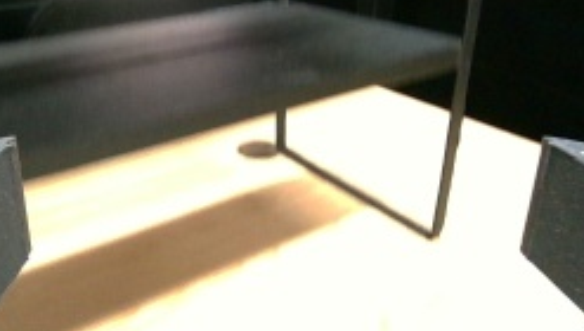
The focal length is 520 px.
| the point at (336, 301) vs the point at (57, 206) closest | the point at (336, 301) |
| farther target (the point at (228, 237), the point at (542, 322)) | the point at (228, 237) |
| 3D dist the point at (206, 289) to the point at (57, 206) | 16.0 cm |
